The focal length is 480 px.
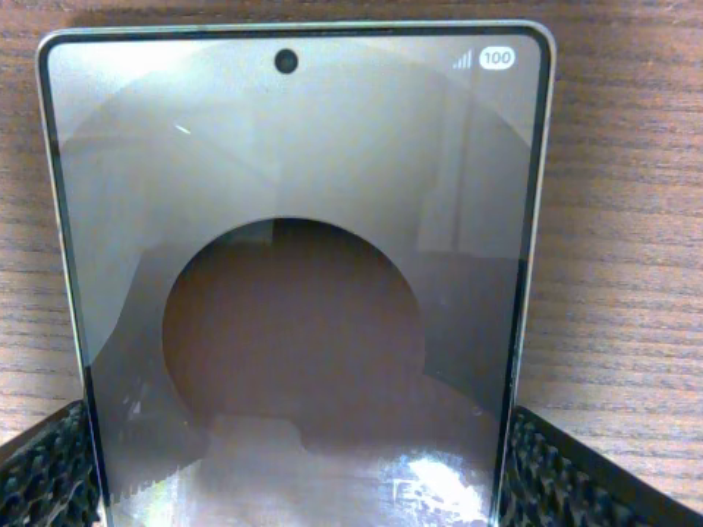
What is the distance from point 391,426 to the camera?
9.2cm

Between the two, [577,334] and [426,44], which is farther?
[577,334]

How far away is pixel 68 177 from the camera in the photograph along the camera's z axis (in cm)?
7.6

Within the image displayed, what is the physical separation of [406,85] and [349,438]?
0.212 ft

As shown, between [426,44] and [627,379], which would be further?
[627,379]

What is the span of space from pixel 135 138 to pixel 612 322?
92 millimetres

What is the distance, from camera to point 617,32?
8.1 centimetres

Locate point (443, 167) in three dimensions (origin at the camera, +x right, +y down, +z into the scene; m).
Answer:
(0.015, -0.016, 0.080)

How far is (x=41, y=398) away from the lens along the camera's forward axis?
0.299ft

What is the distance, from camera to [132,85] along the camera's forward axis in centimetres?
7.2

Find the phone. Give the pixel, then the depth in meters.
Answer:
[296,220], 0.081 meters

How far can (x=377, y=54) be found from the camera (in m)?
0.07

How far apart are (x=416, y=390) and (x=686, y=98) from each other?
6.8 cm

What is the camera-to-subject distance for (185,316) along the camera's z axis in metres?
0.08

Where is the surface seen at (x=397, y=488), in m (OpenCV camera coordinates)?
(0.009, 0.045, 0.096)

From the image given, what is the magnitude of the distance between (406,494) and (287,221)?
2.36 inches

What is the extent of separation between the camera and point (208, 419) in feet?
0.29
